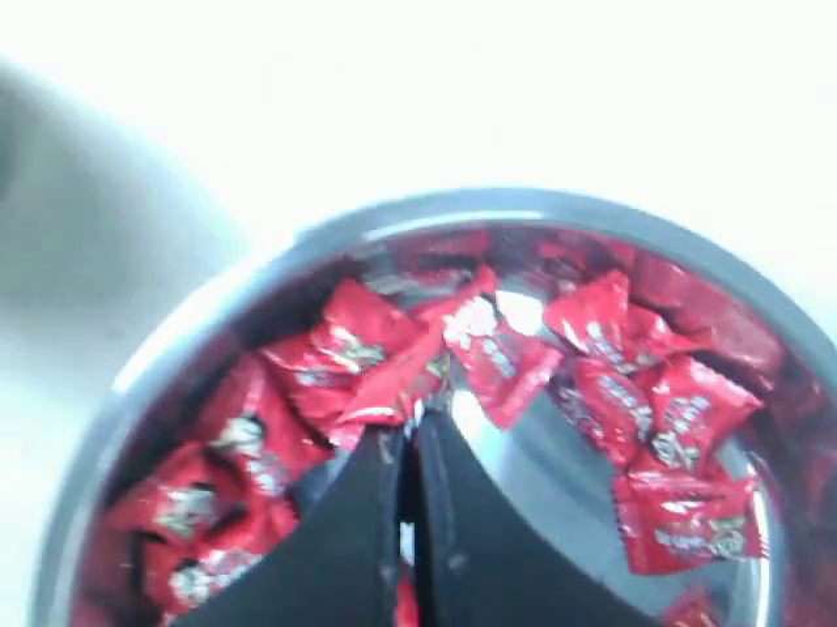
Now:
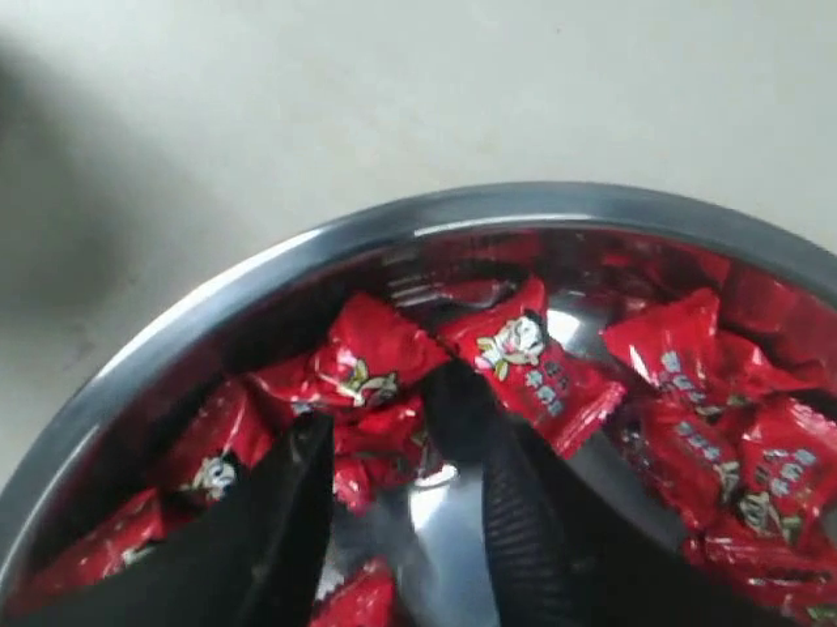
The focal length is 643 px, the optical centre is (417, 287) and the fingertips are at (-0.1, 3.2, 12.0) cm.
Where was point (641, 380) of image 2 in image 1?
[573, 346]
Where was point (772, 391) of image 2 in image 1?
[673, 351]
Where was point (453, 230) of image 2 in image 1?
[416, 229]
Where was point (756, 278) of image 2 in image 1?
[658, 263]
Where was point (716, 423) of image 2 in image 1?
[631, 378]
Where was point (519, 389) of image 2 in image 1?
[480, 357]
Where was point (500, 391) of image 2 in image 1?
[464, 359]
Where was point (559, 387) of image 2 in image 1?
[510, 354]
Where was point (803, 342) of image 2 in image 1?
[696, 313]
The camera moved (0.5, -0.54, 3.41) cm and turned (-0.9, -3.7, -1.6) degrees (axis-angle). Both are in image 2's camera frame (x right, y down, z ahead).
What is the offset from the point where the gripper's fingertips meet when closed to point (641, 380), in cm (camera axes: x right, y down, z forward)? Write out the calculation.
In image 1: (573, 346)
Lens distortion: small
Corrected for the turn = (573, 346) rotated by (0.9, 3.7, 1.6) degrees = (616, 342)
Parallax in y = 342 - 380 = -38 px
Pixels from centre = 342 - 287 = 55 px
Depth = (focal length * move down - pixels from centre * move ahead) / parallax = (643 * (-0.54) - 55 * 3.41) / (-38) = (-347.22 - 187.55) / (-38) = -534.77 / (-38) = 14.1 cm
Right of the camera = (x - centre x) * depth / focal length = (641 - 417) * 14.1 / 643 = 4.9 cm
Down from the camera = (y - centre y) * depth / focal length = (380 - 287) * 14.1 / 643 = 2.0 cm
Offset = (right, down, depth) - fingertips = (4.9, 2.0, 14.1) - (-0.1, 3.2, 12.0) = (5.0, -1.2, 2.1) cm
Between the fingers? no
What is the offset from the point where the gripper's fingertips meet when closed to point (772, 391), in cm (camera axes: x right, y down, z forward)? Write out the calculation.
In image 1: (673, 351)
Lens distortion: small
Corrected for the turn = (673, 351) rotated by (0.9, 3.7, 1.6) degrees = (720, 350)
Parallax in x = 720 - 772 = -52 px
Pixels from centre = 720 - 417 = 303 px
Depth = (focal length * move right - pixels from centre * move ahead) / parallax = (643 * 0.5 - 303 * 3.41) / (-52) = (321.5 - 1033.23) / (-52) = -711.73 / (-52) = 13.7 cm
Right of the camera = (x - centre x) * depth / focal length = (772 - 417) * 13.7 / 643 = 7.6 cm
Down from the camera = (y - centre y) * depth / focal length = (391 - 287) * 13.7 / 643 = 2.2 cm
Offset = (right, down, depth) - fingertips = (7.6, 2.2, 13.7) - (-0.1, 3.2, 12.0) = (7.7, -1.0, 1.7) cm
Between the fingers? no
